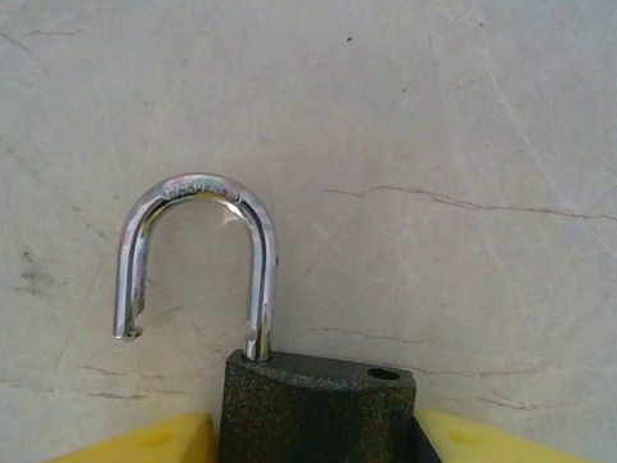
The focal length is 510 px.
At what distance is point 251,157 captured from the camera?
9.1cm

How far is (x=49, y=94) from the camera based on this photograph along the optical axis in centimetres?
9.0

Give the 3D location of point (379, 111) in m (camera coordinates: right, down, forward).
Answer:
(0.013, -0.022, 0.092)

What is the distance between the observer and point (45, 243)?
0.299ft

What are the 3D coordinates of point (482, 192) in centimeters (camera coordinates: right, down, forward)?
(3.2, -0.7, 9.3)

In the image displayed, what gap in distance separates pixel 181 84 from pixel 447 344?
6.8 cm

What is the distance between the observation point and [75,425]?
0.093 m

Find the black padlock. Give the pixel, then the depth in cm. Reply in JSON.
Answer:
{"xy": [314, 450], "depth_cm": 7.7}

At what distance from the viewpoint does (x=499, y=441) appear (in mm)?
76

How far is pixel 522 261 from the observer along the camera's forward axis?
93 millimetres

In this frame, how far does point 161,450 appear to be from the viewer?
0.241 ft

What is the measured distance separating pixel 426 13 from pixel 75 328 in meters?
0.086

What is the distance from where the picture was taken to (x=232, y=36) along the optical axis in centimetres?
9.0
